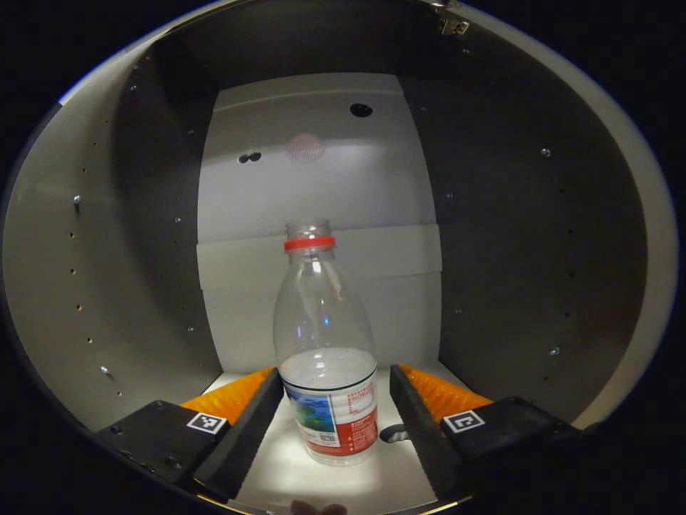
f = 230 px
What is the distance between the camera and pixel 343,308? 5.1 in
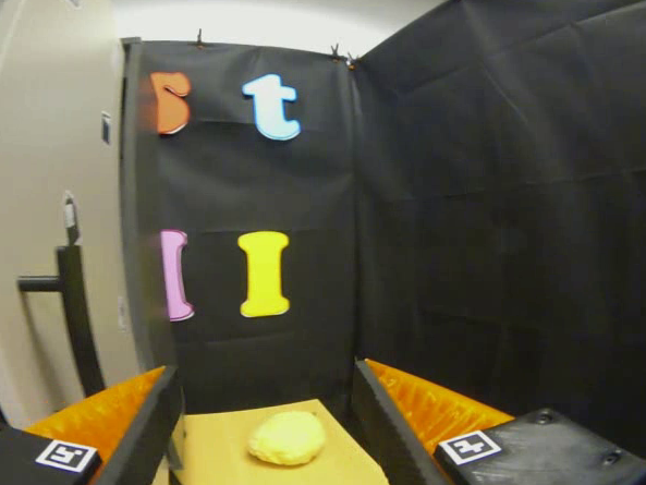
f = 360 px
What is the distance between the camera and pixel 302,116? 42.0 in
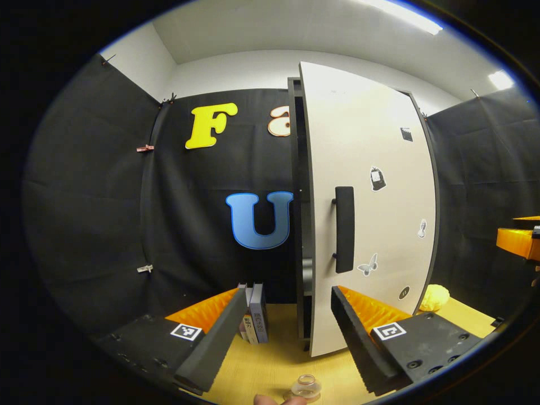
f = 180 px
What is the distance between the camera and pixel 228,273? 32.8 in
